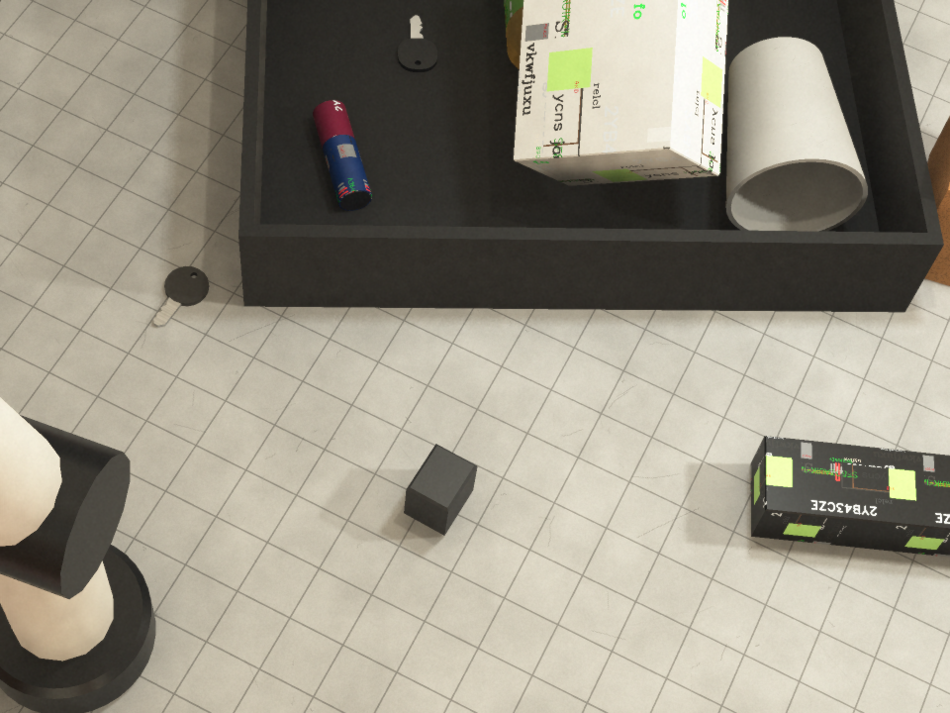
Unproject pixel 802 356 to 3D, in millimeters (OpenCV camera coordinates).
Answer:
(195, 0, 1012)

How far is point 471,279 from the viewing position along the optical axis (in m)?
0.98

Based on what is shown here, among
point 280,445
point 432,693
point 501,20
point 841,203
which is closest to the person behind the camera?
point 432,693

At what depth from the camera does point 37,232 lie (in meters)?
1.01

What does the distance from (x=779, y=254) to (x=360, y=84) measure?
0.29 meters

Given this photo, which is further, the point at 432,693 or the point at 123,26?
the point at 123,26

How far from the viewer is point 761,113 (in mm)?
1007

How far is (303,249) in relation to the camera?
37.35 inches

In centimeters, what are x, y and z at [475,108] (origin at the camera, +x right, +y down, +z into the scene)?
(0.0, -15.8, 108.2)

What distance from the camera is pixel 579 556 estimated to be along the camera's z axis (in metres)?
0.94

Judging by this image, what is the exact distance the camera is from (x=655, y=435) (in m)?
0.98

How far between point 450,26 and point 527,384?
269 millimetres

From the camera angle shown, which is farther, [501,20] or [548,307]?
[501,20]

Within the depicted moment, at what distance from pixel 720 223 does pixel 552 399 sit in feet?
0.55

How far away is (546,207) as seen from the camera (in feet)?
3.44

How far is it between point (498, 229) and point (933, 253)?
0.829ft

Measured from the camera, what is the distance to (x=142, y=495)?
36.83 inches

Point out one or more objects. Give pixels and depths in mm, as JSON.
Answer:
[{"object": "key", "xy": [182, 292], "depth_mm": 998}, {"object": "block", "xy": [439, 489], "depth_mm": 914}]
